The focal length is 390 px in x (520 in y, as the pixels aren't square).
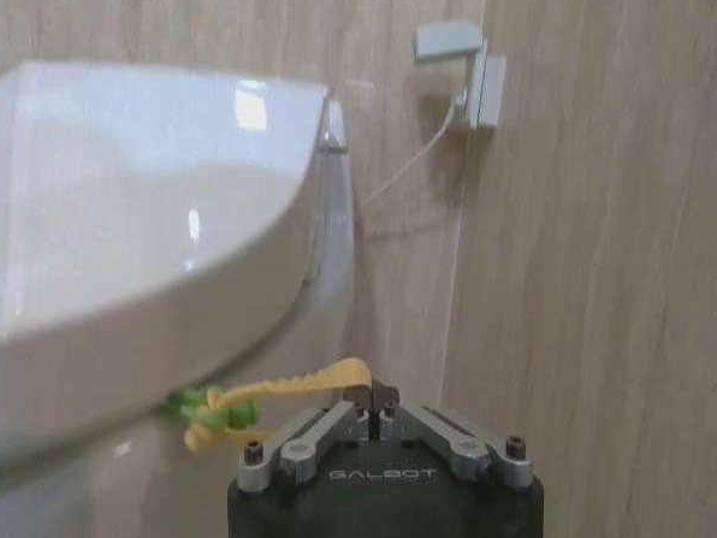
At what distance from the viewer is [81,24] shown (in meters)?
0.675

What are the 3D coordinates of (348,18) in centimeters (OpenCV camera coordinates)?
(-1.8, -33.3, 69.4)

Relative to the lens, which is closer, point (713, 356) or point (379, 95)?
point (713, 356)

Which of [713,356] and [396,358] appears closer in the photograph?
[713,356]

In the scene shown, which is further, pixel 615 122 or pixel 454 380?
pixel 454 380

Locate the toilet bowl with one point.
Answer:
[40,508]

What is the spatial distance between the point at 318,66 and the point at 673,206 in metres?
0.552

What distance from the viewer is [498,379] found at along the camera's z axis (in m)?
0.604

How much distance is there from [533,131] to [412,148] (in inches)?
8.42

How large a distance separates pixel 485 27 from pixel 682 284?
0.526 m

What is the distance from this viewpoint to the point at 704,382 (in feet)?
0.917

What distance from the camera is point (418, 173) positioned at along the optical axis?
0.741m

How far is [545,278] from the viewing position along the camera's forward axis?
0.503 meters

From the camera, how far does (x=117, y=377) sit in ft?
0.654

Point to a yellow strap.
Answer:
[292, 383]

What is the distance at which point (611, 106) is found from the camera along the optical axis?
1.348 ft

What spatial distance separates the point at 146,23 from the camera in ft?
2.229

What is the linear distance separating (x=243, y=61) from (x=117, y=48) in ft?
0.724

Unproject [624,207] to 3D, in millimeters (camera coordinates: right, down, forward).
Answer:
(259, -45, 377)
